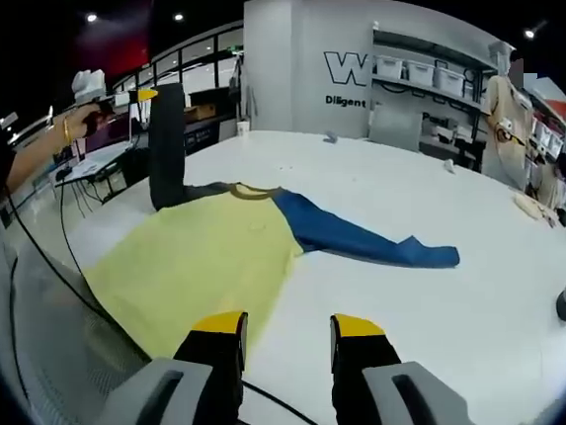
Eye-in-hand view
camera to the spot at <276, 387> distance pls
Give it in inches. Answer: 6.4 in from the camera.
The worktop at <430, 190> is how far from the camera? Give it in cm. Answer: Approximately 55.2 cm.
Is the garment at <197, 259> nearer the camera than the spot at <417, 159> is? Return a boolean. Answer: True
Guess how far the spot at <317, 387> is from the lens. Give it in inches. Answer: Estimated at 6.3 in.
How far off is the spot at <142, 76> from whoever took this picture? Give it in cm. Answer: Depth: 372.0 cm.
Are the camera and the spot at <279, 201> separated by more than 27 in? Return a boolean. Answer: False
